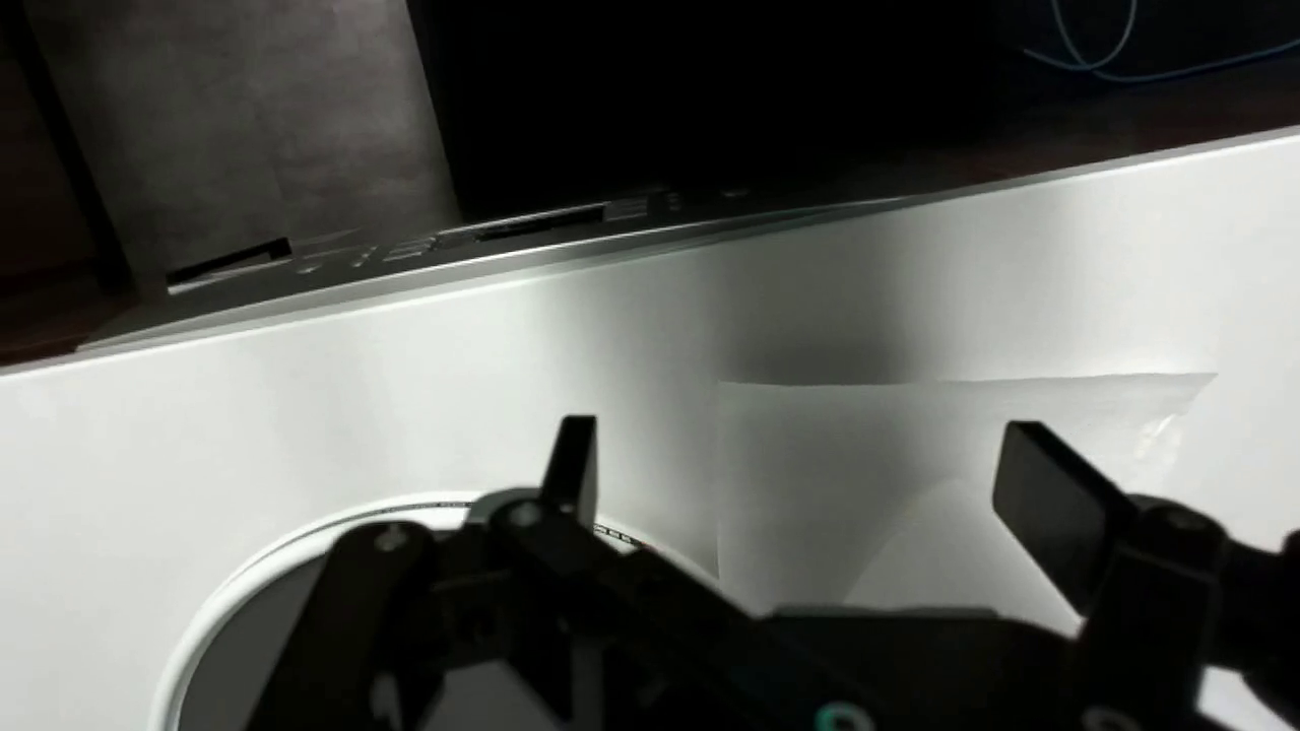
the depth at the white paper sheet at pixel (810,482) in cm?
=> 45.1 cm
